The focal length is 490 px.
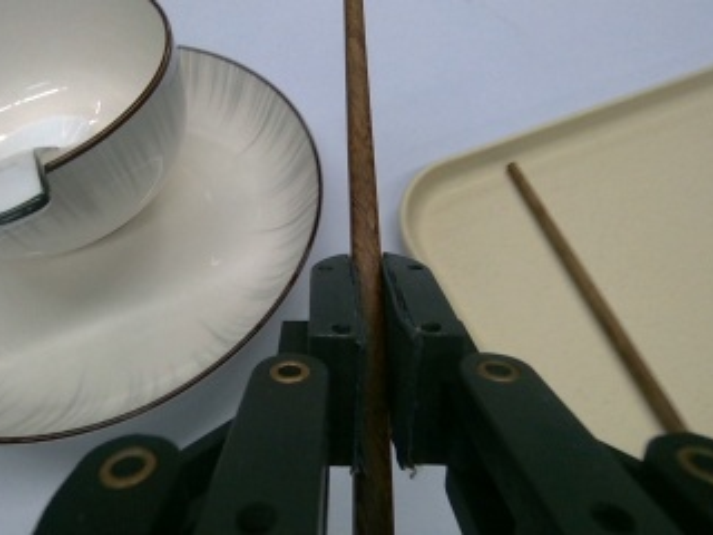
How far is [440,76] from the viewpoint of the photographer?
26.0 centimetres

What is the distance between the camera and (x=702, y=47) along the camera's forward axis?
276 millimetres

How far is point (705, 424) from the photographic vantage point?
6.65 inches

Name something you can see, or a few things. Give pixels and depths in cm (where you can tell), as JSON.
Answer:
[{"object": "bowl", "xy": [12, 114], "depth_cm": 18.8}, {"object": "wooden chopstick", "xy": [357, 168]}, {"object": "saucer", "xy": [212, 277], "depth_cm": 18.5}]

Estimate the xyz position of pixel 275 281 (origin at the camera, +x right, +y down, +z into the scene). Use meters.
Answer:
(-0.029, 0.005, 0.171)

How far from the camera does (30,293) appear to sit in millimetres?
178

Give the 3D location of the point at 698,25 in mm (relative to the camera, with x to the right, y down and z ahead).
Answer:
(191, -136, 287)

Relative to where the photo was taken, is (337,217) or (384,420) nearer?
(384,420)

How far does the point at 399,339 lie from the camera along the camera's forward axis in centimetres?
8.4

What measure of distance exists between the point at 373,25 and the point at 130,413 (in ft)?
0.810

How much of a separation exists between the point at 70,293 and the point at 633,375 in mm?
210

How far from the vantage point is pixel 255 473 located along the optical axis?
0.053m

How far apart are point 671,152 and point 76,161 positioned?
0.805 feet

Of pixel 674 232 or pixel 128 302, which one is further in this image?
pixel 674 232

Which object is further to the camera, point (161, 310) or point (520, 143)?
point (520, 143)

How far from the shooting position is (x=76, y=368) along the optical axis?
164 mm

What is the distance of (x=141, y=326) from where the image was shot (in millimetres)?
174

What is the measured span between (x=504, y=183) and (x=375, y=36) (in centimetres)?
12.3
